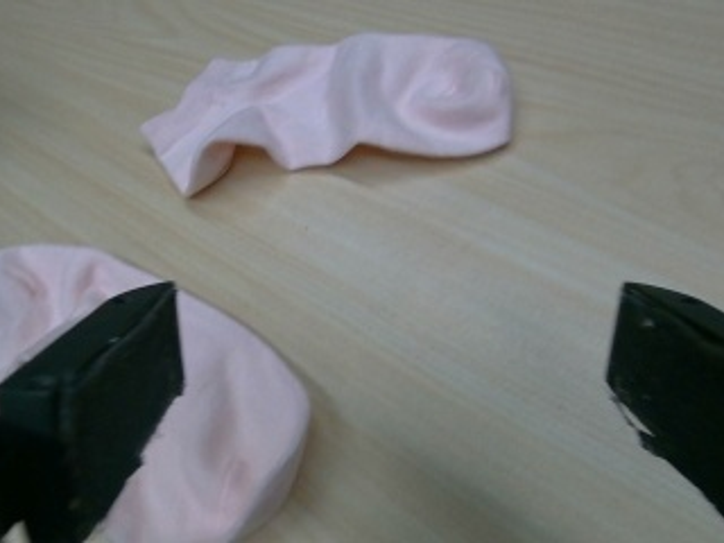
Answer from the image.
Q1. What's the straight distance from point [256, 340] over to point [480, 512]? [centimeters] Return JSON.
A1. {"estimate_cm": 9.3}

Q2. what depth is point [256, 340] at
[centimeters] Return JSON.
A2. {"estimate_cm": 17.8}

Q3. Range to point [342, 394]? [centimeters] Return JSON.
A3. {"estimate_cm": 16.8}

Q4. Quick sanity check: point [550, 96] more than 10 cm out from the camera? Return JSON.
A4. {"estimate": true}

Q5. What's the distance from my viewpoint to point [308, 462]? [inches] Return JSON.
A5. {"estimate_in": 6.3}

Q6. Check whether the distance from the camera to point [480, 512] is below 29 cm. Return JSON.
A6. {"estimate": true}

